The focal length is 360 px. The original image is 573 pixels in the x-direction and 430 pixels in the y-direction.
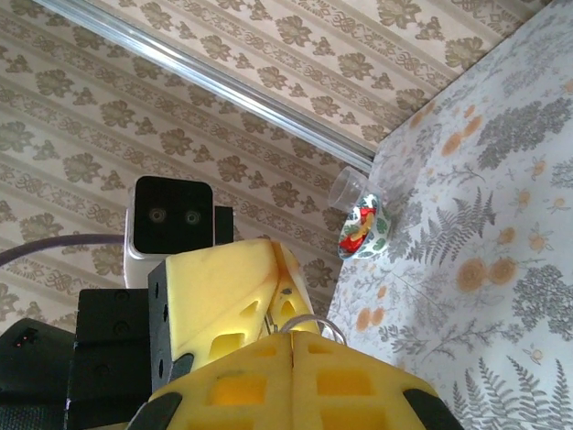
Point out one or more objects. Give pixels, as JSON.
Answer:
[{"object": "clear cup", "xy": [351, 189]}]

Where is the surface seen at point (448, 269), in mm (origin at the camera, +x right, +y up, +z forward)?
(197, -66, 433)

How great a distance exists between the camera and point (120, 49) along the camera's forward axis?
0.81m

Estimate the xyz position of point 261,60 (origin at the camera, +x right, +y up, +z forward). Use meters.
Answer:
(-0.054, 0.332, 0.765)

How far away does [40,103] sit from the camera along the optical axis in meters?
0.73

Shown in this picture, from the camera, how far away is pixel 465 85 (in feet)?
1.92

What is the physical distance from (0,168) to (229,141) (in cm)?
44.8

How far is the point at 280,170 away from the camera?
2.792ft

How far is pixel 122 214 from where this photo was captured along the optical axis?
71.8cm

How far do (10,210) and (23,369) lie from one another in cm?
61.6

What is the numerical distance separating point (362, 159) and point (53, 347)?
2.620ft

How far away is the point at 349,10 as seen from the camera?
0.60m

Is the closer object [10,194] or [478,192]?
[478,192]

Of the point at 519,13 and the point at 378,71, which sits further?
the point at 378,71

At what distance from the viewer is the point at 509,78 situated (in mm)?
483

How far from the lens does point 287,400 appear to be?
2.44 inches

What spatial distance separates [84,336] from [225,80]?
0.79 meters

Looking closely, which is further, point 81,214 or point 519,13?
point 81,214
